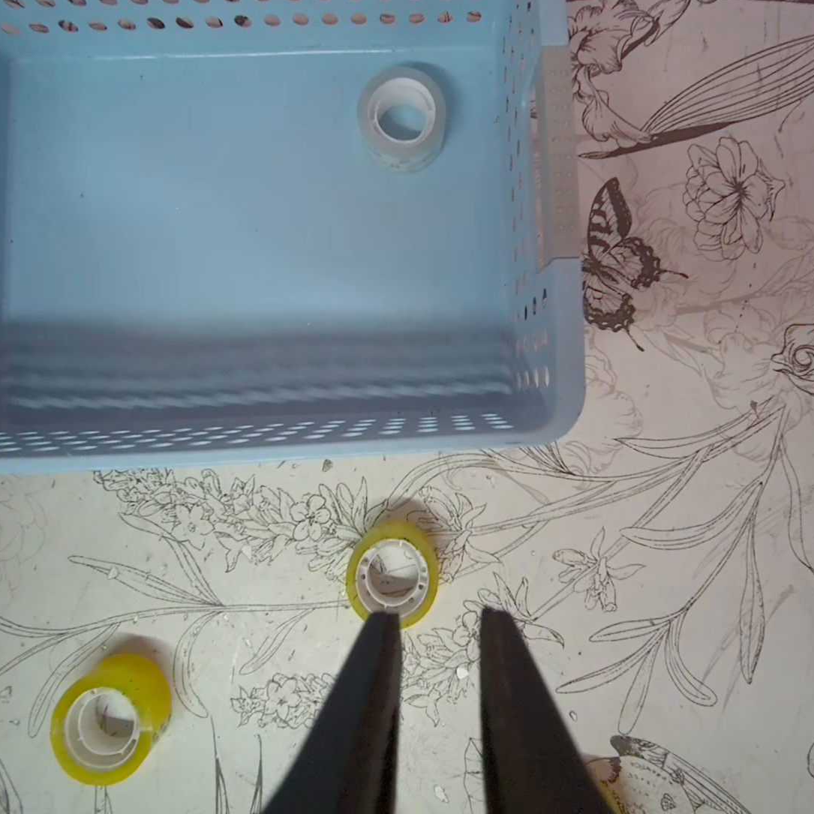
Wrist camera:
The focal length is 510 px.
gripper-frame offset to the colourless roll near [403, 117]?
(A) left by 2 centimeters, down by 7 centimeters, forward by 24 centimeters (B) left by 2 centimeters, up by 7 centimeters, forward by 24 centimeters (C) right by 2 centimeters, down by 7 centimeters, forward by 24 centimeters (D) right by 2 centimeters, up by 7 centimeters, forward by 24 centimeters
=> B
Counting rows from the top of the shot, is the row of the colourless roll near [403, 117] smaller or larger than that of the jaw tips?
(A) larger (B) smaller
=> B
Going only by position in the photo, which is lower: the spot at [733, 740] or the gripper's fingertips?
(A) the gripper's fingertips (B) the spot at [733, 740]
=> B
